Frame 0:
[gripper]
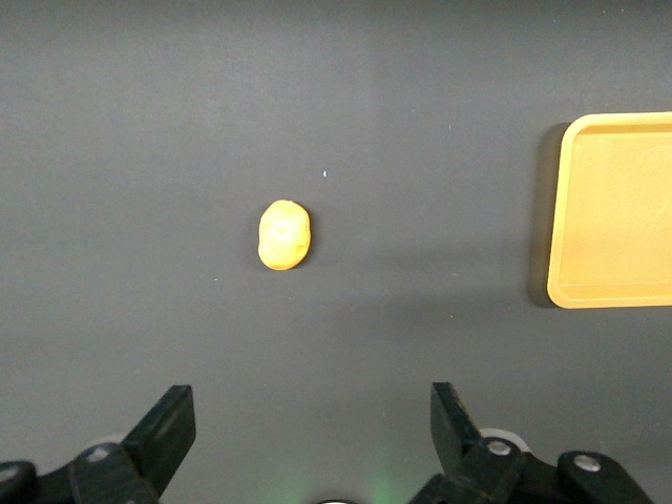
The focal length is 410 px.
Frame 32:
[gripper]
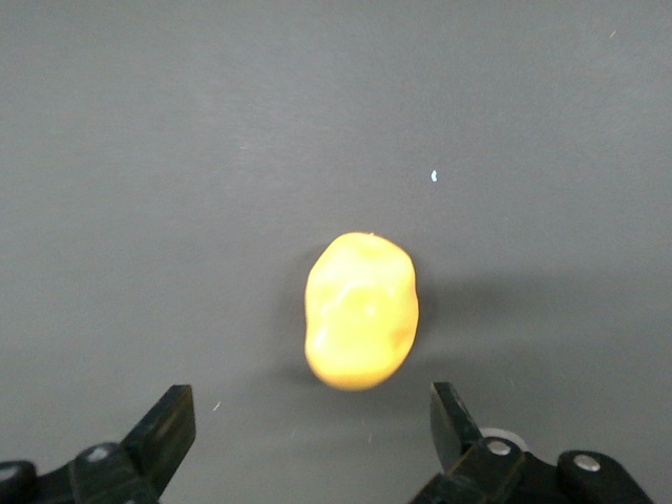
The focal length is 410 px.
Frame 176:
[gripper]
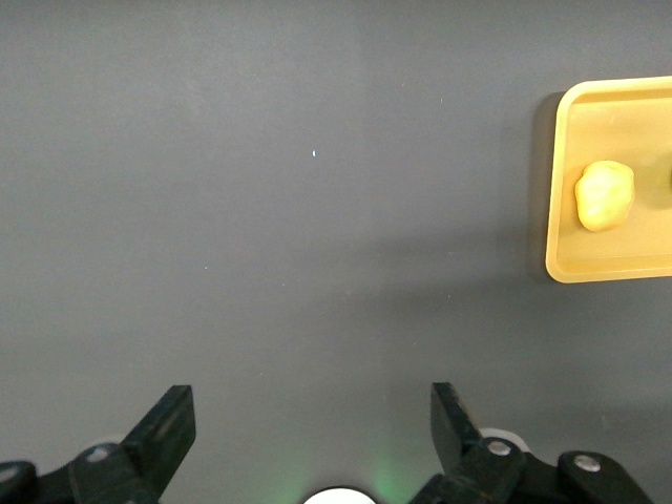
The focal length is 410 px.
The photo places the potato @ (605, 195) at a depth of 20.2 in.
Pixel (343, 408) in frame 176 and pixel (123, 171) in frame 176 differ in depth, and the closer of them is pixel (123, 171) in frame 176.
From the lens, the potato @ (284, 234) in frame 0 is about 20.7 in away.
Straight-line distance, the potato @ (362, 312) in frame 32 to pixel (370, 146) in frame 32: 4.3 in.
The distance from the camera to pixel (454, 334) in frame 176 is 24.1 in.
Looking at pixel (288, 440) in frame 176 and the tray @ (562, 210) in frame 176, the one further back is pixel (288, 440) in frame 176.
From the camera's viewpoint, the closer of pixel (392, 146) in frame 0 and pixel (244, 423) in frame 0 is pixel (392, 146) in frame 0.
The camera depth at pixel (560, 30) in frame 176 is 19.9 in.
